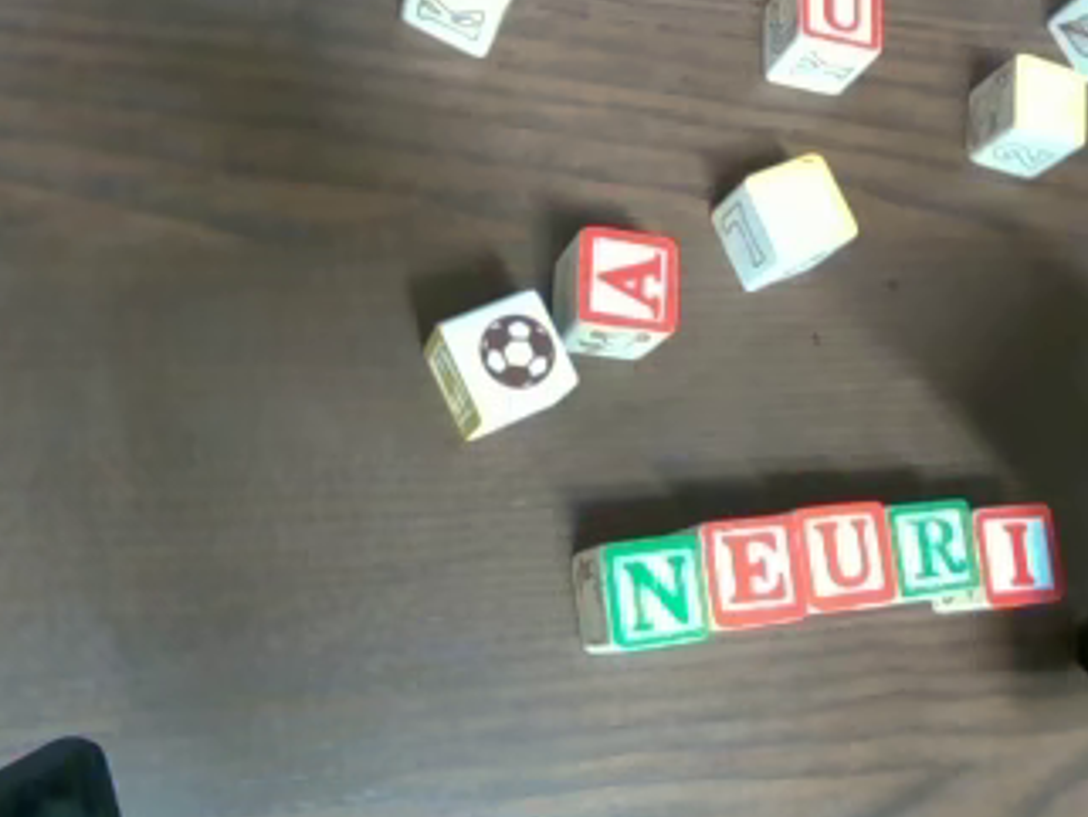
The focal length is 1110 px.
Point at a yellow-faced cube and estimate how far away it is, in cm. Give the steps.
Position in the image: (1028, 96)
Edges: (1028, 55), (1028, 177)
Span in pixels = 177 − 55 = 122 px
Physical span ≈ 4.4 cm
Depth = focal length × physical span / span in pixels = 1110 × 4.4 / 122 = 40.0 cm
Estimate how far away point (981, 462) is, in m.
0.38
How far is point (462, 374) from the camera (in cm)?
29.8
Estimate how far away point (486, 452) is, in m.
0.33
